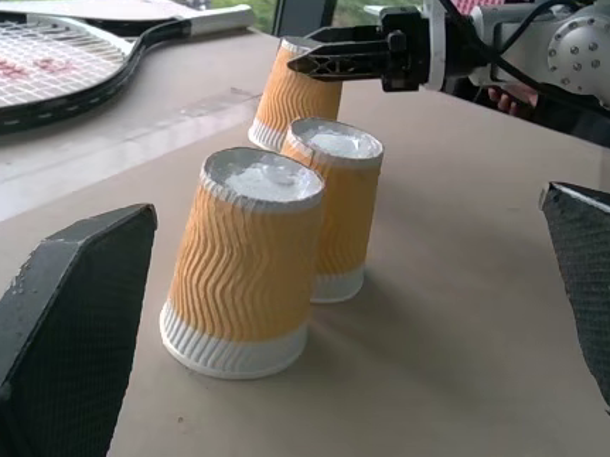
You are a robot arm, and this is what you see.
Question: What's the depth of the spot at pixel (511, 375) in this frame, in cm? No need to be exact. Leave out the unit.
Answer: 30

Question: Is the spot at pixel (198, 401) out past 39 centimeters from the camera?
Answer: No.

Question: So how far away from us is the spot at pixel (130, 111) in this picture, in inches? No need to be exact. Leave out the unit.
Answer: 19

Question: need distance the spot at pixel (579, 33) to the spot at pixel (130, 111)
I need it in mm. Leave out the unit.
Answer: 356

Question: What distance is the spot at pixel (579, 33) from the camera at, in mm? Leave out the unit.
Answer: 359

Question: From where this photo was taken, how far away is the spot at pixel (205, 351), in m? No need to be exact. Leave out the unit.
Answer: 0.25

